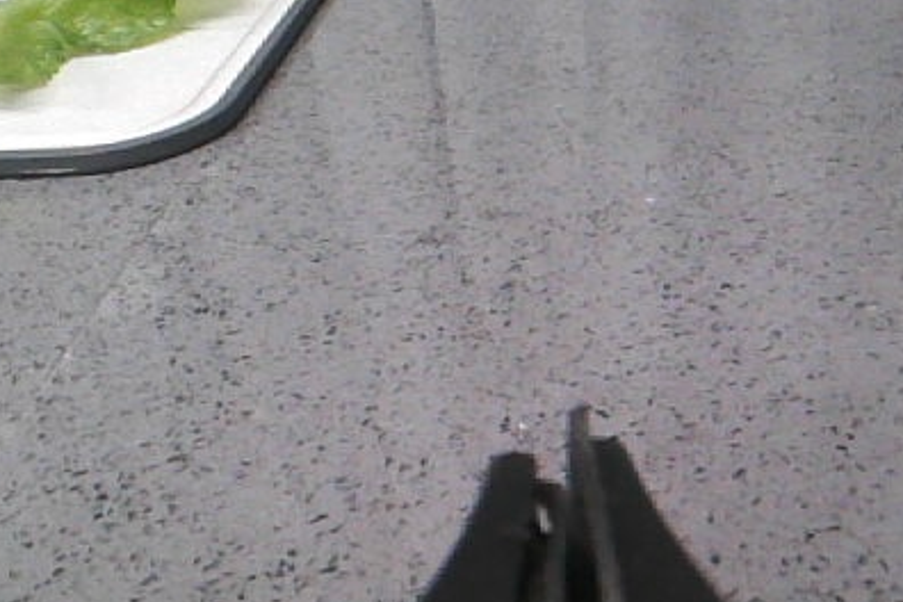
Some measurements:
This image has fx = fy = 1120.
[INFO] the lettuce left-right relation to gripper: left
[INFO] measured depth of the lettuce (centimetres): 46.5
